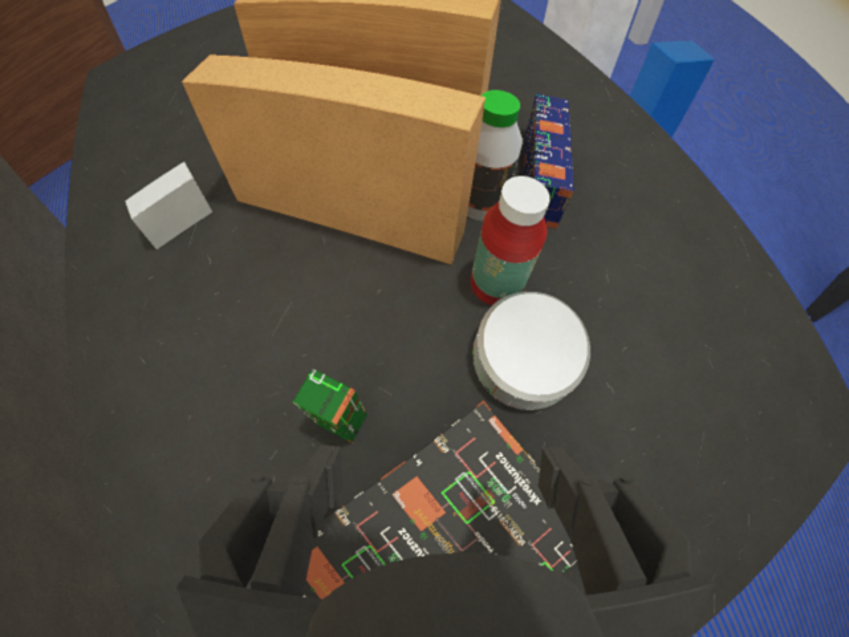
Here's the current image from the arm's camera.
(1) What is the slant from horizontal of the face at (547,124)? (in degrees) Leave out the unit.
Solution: 0
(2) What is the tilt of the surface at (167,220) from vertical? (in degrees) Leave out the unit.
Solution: 0
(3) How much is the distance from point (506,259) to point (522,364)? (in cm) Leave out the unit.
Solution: 7.3
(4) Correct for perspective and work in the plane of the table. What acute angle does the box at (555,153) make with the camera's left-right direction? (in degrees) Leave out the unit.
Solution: 80
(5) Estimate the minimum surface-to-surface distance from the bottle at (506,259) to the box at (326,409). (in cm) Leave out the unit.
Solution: 12.9
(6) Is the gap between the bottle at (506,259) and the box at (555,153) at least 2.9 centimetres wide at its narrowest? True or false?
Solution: True
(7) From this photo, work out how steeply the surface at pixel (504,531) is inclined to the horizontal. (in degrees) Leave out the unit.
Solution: 0
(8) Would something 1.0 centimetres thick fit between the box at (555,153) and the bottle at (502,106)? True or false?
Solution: True
